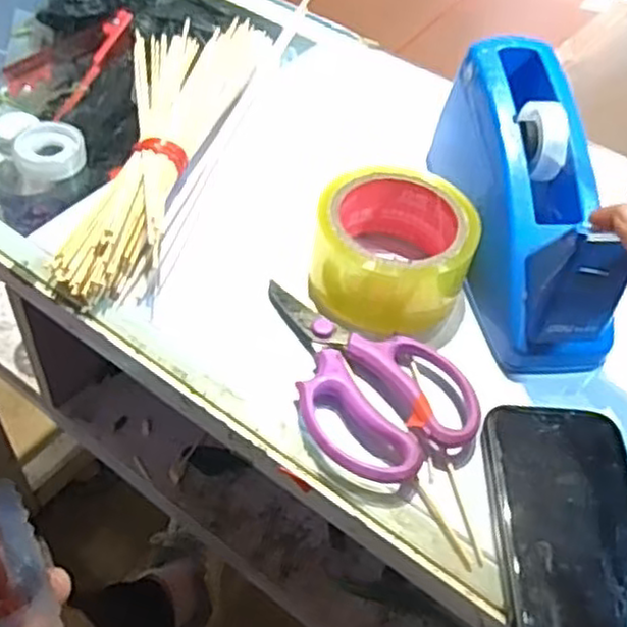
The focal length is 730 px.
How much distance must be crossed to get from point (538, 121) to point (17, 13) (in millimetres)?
541

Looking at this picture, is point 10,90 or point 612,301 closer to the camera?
point 612,301

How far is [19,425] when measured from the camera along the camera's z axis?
122.7 cm

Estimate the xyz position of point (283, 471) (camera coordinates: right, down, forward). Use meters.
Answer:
(-0.017, 0.088, 0.400)

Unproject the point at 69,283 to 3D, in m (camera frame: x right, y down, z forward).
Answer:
(-0.149, -0.018, 0.435)

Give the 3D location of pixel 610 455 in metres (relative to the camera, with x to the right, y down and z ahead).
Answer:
(0.162, 0.078, 0.404)

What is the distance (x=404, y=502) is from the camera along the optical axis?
39.0cm

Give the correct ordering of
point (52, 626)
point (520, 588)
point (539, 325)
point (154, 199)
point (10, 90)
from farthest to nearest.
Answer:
1. point (10, 90)
2. point (154, 199)
3. point (539, 325)
4. point (520, 588)
5. point (52, 626)

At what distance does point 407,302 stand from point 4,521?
0.282 meters

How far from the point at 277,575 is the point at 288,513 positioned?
0.050 metres

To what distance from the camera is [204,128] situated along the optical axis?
560mm

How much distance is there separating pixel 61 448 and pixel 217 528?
66.6 cm

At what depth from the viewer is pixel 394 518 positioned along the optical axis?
38.1cm

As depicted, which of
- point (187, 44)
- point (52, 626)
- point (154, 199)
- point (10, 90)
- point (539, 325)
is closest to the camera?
point (52, 626)

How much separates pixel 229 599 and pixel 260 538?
61.3 centimetres

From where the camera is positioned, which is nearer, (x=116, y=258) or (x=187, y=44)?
(x=116, y=258)

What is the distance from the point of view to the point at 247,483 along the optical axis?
1.847 feet

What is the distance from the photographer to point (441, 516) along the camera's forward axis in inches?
15.06

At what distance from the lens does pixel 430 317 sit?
1.517 feet

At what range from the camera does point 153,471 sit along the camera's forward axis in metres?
0.561

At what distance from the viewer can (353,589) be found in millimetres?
522

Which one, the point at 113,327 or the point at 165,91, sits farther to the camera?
the point at 165,91

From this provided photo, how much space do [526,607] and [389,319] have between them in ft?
0.610
